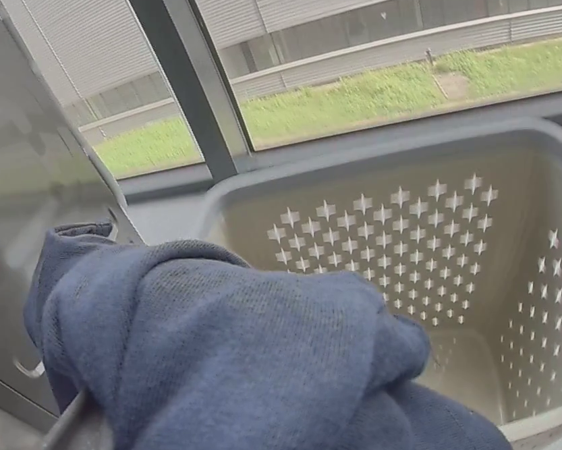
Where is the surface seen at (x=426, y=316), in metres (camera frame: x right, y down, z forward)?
(0.219, 0.134, 0.537)

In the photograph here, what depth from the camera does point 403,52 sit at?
0.77m

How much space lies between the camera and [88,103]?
2.757ft

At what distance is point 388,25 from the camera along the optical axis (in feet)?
2.37

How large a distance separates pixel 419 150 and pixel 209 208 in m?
0.22

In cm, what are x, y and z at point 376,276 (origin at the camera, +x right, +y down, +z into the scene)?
(12.4, 6.6, 47.5)

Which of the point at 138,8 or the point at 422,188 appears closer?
the point at 422,188

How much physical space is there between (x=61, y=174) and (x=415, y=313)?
55.4cm

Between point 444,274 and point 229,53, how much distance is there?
634 millimetres

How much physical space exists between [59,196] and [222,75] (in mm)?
523

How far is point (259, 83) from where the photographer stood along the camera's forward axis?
0.82m

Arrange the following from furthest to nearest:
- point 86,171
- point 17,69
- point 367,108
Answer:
1. point 367,108
2. point 86,171
3. point 17,69

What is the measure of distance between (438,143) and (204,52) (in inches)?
21.58

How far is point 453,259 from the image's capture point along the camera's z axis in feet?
1.46

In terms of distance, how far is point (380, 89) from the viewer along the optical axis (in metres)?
0.84

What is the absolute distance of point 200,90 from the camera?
2.191 ft

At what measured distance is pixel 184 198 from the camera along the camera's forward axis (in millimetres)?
979

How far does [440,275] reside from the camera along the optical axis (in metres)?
0.47

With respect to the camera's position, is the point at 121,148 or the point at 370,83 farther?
the point at 121,148

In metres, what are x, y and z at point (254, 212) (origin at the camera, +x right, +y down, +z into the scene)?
(-0.028, -0.014, 0.391)

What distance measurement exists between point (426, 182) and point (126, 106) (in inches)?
30.81

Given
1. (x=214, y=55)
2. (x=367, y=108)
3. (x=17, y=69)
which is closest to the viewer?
(x=17, y=69)

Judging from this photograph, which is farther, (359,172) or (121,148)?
(121,148)
